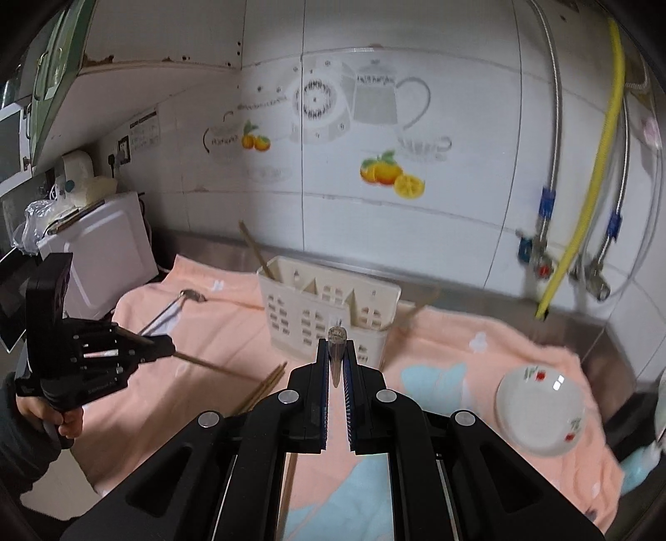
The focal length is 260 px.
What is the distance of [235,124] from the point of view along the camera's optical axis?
15.01 inches

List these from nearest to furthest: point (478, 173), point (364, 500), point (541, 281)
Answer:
point (364, 500)
point (478, 173)
point (541, 281)

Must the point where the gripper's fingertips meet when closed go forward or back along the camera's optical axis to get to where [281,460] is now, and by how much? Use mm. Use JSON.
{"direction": "back", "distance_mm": 72}

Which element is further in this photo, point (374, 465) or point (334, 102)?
point (334, 102)

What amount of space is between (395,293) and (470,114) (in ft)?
0.900

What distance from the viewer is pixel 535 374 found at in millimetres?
316

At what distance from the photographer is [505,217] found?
1.012 feet

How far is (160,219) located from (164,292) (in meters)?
0.254

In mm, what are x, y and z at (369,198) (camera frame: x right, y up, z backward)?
(57, 130, -379)

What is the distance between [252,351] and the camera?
16.10 inches

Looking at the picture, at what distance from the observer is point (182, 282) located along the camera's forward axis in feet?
1.793

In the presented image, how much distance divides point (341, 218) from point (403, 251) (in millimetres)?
115

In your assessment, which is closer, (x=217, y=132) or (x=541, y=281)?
(x=541, y=281)

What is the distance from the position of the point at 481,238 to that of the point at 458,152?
0.133 meters

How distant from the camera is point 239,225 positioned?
500 millimetres

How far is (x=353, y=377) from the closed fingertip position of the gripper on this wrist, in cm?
3.8

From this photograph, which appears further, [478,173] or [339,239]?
[339,239]

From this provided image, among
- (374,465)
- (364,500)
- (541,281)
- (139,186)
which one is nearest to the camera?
(364,500)

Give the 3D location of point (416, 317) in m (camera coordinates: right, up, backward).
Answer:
(0.141, -0.058, -0.413)

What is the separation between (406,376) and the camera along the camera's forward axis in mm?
373

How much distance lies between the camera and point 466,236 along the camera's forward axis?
0.348 m

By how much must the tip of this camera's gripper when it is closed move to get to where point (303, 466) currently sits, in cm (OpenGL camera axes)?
(-3.6, -18.6, -12.3)

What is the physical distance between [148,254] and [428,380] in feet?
2.275

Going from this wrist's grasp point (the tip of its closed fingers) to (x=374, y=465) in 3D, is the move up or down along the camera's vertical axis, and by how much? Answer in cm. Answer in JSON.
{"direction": "down", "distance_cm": 18.8}

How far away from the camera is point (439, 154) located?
0.304 meters

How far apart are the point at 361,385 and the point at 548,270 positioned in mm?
325

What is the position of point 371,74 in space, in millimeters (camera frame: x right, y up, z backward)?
(56, 296, -272)
